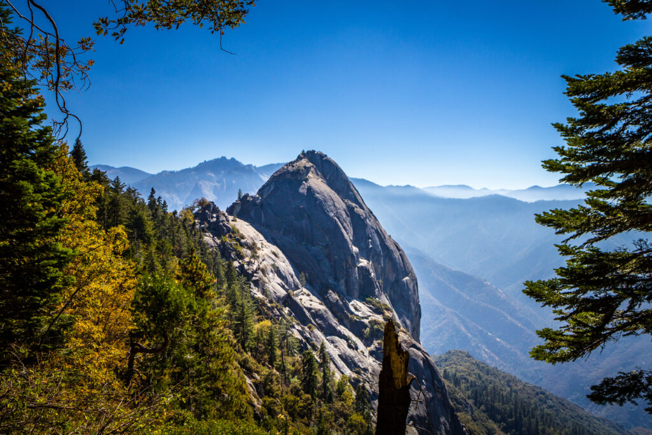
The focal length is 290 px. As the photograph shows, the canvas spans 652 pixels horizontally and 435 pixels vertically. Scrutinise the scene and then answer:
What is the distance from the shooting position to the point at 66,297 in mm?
14180

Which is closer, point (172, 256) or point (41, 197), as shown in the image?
point (41, 197)

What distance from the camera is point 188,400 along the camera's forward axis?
16.4 metres

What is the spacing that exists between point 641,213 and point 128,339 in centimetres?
2353

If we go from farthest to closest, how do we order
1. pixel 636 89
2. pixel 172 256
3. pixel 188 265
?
pixel 172 256
pixel 188 265
pixel 636 89

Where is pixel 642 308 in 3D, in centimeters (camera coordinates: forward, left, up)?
(823, -895, -257)

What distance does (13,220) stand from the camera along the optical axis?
474 inches

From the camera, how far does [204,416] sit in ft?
54.3

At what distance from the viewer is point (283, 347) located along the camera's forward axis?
51750 millimetres

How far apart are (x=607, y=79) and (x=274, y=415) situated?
34.1 m

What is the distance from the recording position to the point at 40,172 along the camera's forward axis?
12.5 meters

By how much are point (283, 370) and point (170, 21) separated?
49.5 metres

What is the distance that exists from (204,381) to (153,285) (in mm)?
7124

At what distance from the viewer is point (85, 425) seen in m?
6.09

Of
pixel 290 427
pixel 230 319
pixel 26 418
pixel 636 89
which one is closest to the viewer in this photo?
pixel 26 418

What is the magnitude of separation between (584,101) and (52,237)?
21069 mm

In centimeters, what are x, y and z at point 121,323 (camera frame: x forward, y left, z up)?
(1822, 1276, -661)

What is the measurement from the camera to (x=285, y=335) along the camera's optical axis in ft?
185

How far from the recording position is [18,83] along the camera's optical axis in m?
7.24

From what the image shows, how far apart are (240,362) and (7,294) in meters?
26.6

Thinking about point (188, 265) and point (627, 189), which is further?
point (188, 265)

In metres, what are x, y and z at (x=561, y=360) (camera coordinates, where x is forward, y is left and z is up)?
(7.77, -6.29, -3.80)

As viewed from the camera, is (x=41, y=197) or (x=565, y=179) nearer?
(x=565, y=179)
